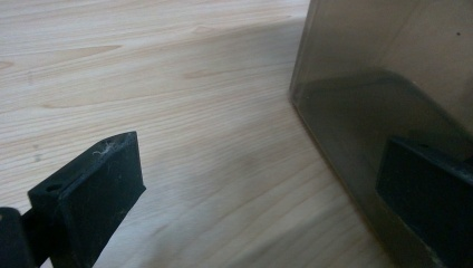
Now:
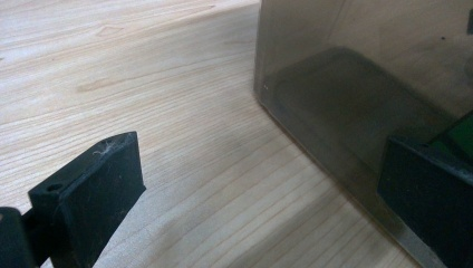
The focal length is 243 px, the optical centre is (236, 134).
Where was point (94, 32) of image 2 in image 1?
[191, 30]
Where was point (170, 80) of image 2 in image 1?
[261, 76]
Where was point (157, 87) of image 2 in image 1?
[251, 81]
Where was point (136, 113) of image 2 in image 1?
[236, 101]
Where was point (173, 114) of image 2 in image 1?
[267, 105]
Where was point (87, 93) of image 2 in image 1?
[192, 80]
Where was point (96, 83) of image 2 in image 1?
[199, 72]
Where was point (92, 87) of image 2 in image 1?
[195, 75]
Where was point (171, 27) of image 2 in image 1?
[255, 31]
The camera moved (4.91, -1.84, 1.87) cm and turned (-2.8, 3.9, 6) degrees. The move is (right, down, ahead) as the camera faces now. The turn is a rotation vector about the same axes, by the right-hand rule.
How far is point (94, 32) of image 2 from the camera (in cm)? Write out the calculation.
In image 1: (191, 30)
Lens distortion: small
With the camera's turn undone = (191, 30) rotated by (2.8, -3.9, -6) degrees = (161, 20)
Shift in x = 161 - 94 = 67 px
Pixels from centre = 161 - 236 = -75 px
Depth = (focal length * move right - pixels from centre * move ahead) / shift = (243 * 4.91 - (-75) * 1.87) / 67 = (1193.13 - (-140.25)) / 67 = 1333.38 / 67 = 19.9 cm
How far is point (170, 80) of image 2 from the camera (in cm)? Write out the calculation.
In image 1: (261, 76)
Lens distortion: small
With the camera's turn undone = (261, 76) rotated by (2.8, -3.9, -6) degrees = (238, 62)
Shift in x = 238 - 170 = 68 px
Pixels from centre = 238 - 236 = 2 px
Depth = (focal length * move right - pixels from centre * move ahead) / shift = (243 * 4.91 - 2 * 1.87) / 68 = (1193.13 - 3.74) / 68 = 1189.39 / 68 = 17.5 cm
